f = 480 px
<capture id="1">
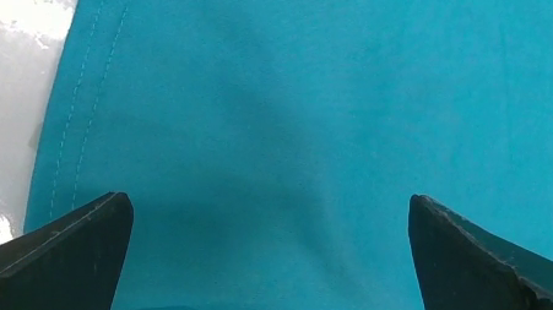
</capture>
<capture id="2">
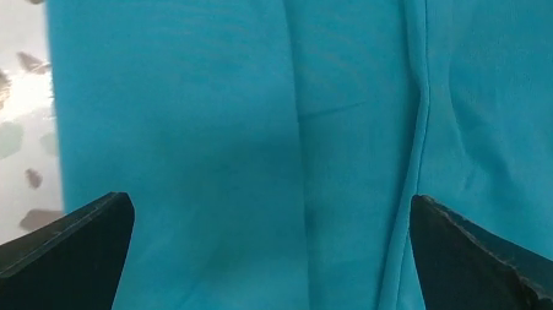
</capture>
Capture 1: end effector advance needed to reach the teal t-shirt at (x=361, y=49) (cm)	8.5
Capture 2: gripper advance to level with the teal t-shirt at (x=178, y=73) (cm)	6.5
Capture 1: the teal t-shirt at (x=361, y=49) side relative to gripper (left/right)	right
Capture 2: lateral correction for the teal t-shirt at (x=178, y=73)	left
